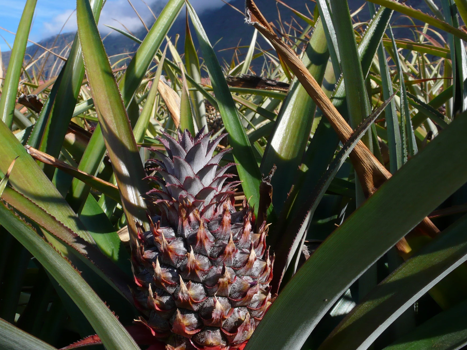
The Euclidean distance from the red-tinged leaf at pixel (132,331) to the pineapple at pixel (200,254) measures 9 centimeters.
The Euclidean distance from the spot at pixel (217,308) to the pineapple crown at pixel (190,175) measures 12 centimeters.
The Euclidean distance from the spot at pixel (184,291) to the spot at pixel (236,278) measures 5 centimeters.
